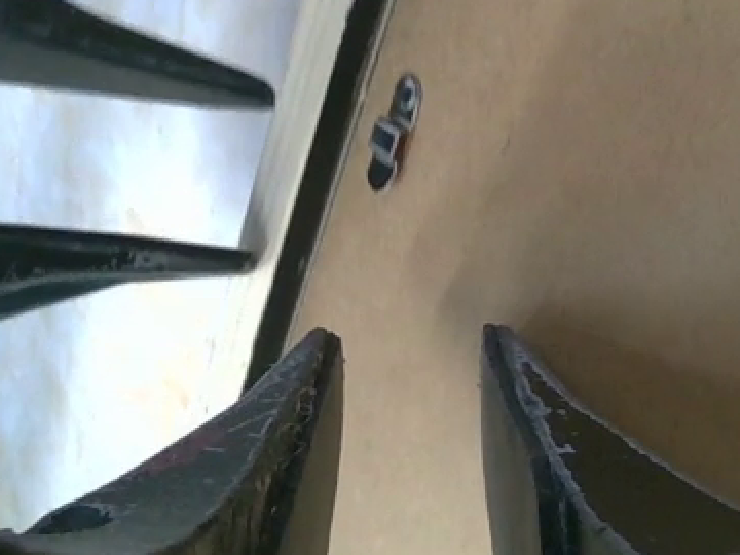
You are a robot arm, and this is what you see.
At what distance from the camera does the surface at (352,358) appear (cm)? Relative to the camera, the surface at (352,358) sits at a depth of 18.7 centimetres.
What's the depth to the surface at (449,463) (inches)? The estimated depth of the surface at (449,463) from the camera is 6.6 inches.
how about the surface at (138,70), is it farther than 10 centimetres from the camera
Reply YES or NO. YES.
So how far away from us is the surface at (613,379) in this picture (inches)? The camera is separated from the surface at (613,379) by 5.3 inches.
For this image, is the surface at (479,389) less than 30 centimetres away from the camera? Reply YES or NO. YES.
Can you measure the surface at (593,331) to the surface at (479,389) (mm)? Measured point to point, the surface at (593,331) and the surface at (479,389) are 28 millimetres apart.
